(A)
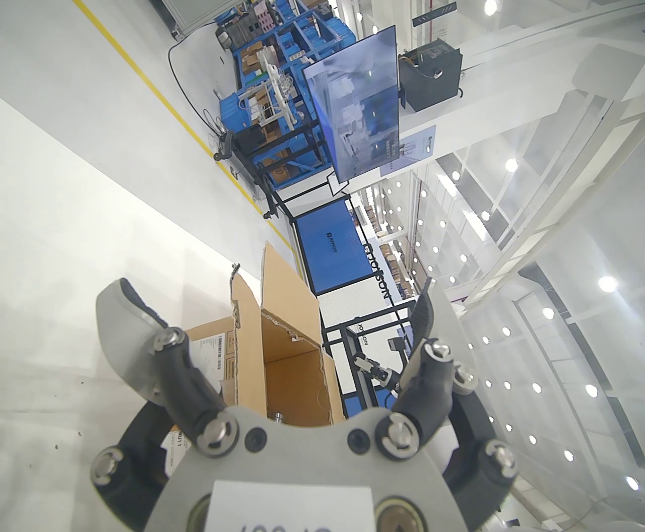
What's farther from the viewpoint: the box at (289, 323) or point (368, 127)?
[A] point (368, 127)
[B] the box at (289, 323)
[A] point (368, 127)

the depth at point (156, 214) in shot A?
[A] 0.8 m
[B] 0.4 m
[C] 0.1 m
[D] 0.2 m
[B] 0.4 m

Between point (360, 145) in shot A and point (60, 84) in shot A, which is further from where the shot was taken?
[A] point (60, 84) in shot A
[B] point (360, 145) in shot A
[B] point (360, 145) in shot A

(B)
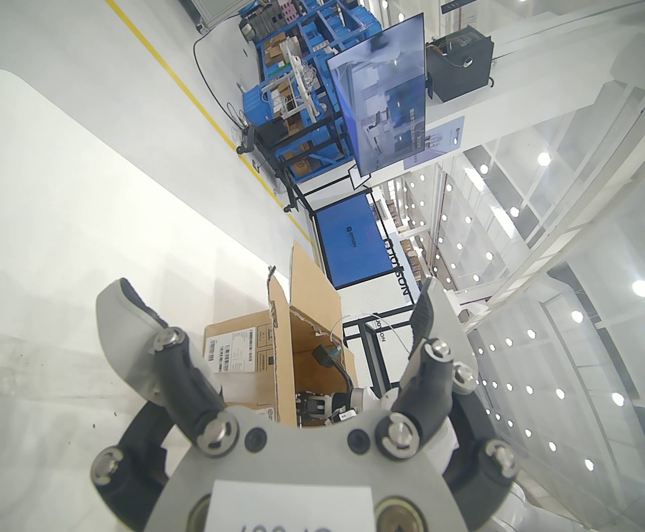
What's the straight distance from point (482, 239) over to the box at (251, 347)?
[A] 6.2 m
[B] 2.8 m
[A] 6.2 m

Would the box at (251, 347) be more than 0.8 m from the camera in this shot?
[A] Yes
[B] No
[B] No

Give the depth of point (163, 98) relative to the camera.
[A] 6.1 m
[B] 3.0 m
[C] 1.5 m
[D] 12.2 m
[C] 1.5 m

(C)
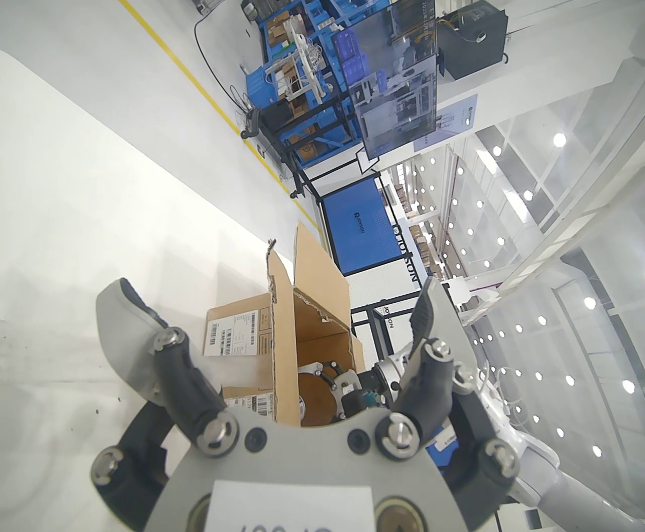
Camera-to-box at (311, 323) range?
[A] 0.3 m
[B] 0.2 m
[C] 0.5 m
[C] 0.5 m

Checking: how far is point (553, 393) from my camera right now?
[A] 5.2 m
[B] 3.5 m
[A] 5.2 m

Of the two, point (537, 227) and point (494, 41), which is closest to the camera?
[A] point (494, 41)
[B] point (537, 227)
[A] point (494, 41)

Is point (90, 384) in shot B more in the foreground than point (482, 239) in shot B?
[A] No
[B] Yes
[B] Yes

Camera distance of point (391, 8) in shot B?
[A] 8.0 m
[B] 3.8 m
[B] 3.8 m

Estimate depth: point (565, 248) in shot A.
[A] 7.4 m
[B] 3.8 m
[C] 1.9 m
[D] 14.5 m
[B] 3.8 m

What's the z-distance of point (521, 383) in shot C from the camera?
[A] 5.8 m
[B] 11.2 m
[A] 5.8 m

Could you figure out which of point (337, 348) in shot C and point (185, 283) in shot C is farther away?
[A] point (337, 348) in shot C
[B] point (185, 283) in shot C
[A] point (337, 348) in shot C

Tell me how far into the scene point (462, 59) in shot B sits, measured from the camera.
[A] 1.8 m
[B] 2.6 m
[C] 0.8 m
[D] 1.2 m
[B] 2.6 m

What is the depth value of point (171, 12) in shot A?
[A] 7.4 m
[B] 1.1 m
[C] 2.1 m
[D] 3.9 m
[C] 2.1 m

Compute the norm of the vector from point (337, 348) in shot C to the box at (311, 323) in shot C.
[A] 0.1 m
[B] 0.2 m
[A] 0.1 m

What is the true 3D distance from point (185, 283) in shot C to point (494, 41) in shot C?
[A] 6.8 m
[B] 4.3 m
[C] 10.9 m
[B] 4.3 m

